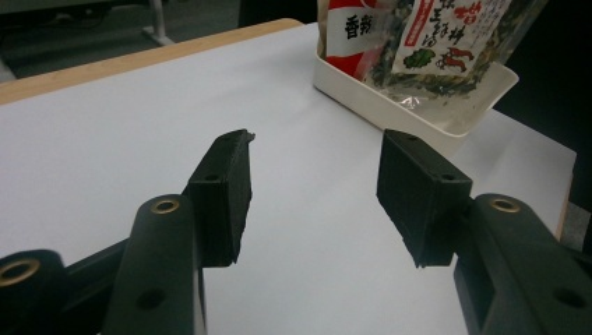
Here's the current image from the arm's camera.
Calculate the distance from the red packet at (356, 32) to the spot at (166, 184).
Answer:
29.4cm
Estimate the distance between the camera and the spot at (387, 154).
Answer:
10.5cm
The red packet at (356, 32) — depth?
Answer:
38.7cm
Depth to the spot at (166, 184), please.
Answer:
27.7cm
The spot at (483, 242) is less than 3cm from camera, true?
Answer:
nope
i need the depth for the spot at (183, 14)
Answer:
212.0cm
